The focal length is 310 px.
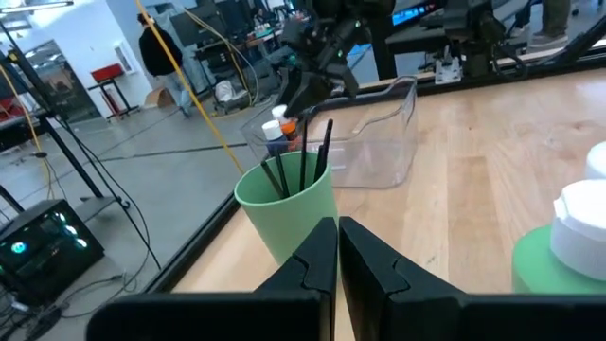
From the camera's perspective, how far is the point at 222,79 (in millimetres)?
4623

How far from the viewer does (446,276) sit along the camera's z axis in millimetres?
276

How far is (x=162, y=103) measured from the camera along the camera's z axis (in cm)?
572.2

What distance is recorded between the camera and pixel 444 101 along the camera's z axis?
0.611 meters

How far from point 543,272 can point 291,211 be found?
164 mm

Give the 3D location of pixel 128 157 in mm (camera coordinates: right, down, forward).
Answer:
(-2332, -210, 4009)

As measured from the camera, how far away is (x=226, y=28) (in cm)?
426.5

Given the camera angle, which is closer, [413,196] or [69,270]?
[413,196]

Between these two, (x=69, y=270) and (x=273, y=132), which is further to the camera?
(x=69, y=270)

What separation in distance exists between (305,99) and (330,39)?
0.099 metres

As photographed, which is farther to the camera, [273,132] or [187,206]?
[187,206]

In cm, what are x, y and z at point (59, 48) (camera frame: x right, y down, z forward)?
(-403.6, -204.6, 496.9)

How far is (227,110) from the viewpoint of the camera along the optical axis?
4513 millimetres

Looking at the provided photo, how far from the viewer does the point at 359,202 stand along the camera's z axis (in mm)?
410

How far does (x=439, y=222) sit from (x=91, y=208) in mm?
2936

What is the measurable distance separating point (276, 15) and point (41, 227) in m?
4.122

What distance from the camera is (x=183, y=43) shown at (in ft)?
13.531

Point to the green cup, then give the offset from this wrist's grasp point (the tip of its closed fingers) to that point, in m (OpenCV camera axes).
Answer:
(288, 205), offset (-0.023, 0.005, 0.127)
